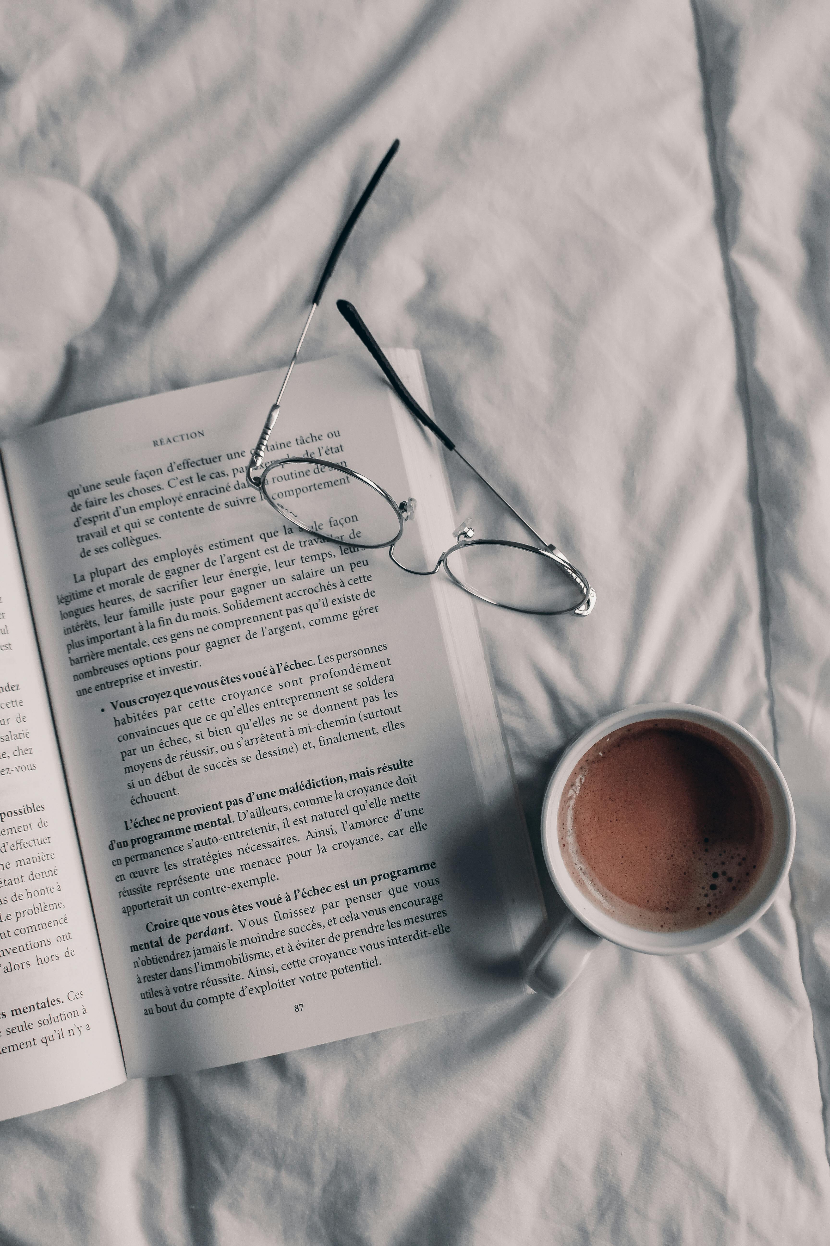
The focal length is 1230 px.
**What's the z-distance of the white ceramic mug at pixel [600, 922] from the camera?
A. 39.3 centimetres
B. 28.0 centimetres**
A. 39.3 centimetres

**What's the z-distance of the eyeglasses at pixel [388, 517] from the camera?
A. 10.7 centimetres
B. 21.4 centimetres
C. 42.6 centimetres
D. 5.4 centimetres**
C. 42.6 centimetres

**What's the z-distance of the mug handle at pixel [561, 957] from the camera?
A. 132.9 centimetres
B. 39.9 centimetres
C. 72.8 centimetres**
B. 39.9 centimetres

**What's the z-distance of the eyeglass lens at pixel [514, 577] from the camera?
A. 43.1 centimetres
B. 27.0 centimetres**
A. 43.1 centimetres

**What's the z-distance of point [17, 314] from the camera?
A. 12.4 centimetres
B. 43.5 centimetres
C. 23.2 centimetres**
B. 43.5 centimetres

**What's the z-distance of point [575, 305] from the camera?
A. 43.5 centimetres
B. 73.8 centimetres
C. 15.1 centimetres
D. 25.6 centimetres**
A. 43.5 centimetres

